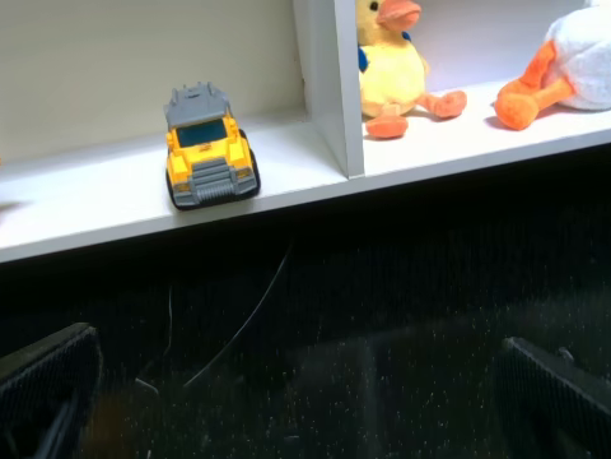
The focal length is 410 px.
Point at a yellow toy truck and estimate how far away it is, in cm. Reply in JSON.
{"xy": [211, 176], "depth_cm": 26.6}
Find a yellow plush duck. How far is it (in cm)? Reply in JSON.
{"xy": [392, 63], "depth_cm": 34.1}
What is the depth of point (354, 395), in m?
0.26
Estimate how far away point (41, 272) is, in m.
0.44
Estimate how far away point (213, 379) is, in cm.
28.8
